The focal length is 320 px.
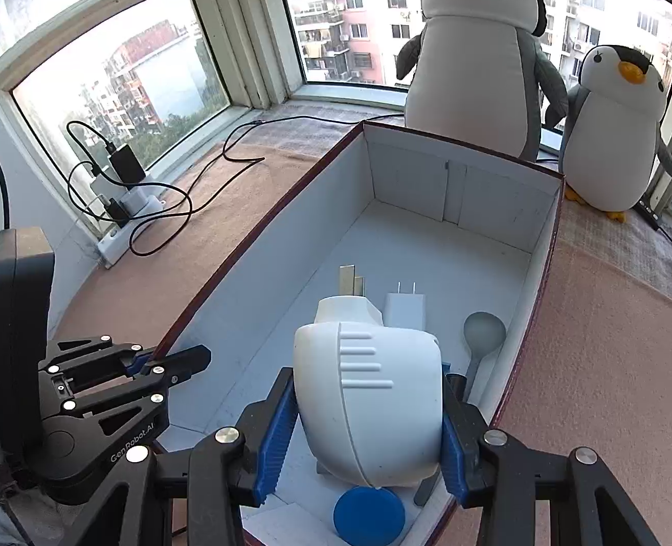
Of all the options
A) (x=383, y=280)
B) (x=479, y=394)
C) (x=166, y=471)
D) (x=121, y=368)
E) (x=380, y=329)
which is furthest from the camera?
(x=383, y=280)

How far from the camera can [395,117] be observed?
46.7cm

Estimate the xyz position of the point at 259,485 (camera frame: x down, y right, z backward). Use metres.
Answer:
(0.051, -0.020, -0.063)

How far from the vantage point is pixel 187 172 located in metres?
0.492

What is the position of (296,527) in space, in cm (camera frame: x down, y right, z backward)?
(15.4, -2.8, -14.5)

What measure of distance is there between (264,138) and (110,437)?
50.4 cm

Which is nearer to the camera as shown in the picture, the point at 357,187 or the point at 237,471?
the point at 237,471

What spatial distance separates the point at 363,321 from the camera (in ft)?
0.346

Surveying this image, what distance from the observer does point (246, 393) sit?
249mm

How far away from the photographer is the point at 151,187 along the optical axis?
430mm

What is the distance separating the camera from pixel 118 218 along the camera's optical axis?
38.8 cm

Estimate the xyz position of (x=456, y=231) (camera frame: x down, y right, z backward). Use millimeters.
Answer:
(-43, 122, -305)

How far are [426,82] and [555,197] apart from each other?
0.685 ft

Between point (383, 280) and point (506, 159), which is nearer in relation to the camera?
point (506, 159)

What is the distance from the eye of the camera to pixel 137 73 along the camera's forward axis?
39.0cm

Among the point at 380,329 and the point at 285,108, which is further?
the point at 285,108

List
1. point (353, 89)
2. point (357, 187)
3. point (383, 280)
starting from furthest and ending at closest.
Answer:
point (353, 89), point (357, 187), point (383, 280)

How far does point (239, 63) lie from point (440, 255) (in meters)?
0.536

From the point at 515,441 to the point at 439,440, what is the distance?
0.078ft

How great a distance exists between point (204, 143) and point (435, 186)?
0.455 m

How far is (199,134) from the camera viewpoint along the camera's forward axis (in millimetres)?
533

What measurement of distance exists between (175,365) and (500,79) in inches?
15.28

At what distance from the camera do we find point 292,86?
0.563 m
